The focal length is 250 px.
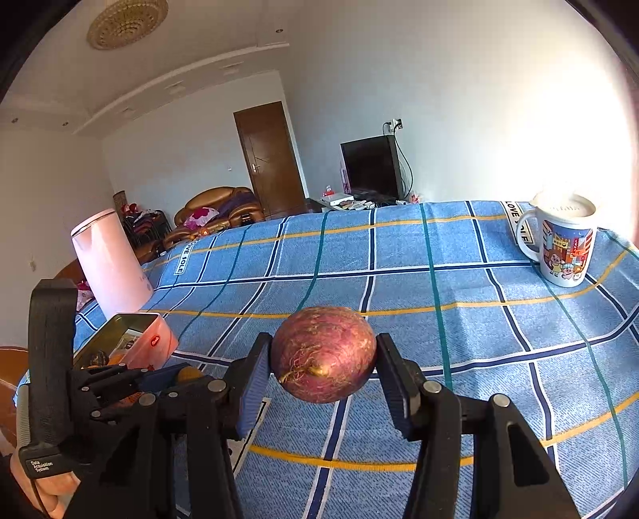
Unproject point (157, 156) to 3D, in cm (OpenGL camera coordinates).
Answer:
(-283.5, 205.0, -316.4)

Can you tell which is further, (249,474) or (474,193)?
(474,193)

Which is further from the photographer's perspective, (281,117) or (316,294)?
(281,117)

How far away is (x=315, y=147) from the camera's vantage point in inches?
123.06

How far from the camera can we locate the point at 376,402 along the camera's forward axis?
0.158m

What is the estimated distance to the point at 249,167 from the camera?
3.885 metres

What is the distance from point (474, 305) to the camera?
0.214 meters

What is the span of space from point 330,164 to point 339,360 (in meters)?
3.115

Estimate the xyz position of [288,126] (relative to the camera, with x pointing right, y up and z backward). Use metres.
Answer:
(-0.607, 2.666, -3.807)

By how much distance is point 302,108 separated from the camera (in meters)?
2.944

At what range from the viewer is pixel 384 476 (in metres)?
0.106

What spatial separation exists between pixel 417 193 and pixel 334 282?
4.674 feet

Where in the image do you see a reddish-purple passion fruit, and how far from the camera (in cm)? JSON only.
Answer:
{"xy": [323, 353], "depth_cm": 9.0}

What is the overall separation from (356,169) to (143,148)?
381.0cm

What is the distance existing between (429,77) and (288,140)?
3501 millimetres

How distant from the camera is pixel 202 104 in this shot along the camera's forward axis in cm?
309.2

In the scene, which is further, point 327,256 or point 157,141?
point 157,141

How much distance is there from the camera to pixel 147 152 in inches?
120.21

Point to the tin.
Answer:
[137,339]
